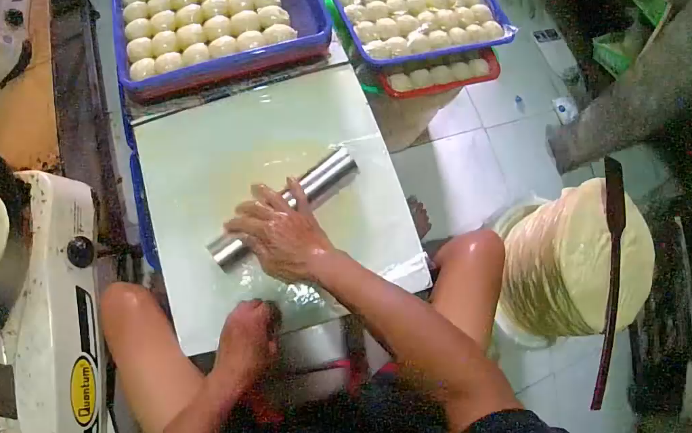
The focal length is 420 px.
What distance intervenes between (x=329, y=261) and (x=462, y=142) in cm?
84.8

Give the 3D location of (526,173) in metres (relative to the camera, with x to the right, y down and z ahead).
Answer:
(0.577, -0.128, 1.221)

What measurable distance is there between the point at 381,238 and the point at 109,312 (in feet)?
1.432

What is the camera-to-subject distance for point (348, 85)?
69.7 centimetres

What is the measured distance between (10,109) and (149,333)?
1.865 feet

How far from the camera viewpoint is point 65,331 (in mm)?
489

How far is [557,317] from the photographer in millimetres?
609

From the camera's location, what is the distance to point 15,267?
0.470 metres

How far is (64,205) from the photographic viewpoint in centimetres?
53.0

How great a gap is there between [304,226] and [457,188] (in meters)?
0.756

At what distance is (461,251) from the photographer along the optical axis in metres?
0.666

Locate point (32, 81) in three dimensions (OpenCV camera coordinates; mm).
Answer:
(-624, -288, 645)

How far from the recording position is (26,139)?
2.035 ft

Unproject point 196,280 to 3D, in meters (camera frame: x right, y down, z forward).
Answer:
(-0.221, 0.098, 0.592)

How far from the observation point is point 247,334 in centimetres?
50.4

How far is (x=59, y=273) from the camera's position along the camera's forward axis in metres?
0.504
